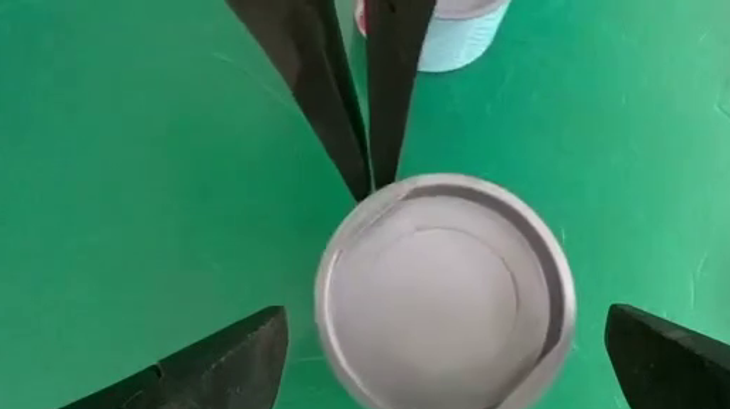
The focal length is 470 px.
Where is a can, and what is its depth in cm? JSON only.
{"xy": [447, 306], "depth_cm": 11.2}
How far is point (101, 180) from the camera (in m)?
0.160
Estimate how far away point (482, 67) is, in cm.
18.9
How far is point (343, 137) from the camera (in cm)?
10.6
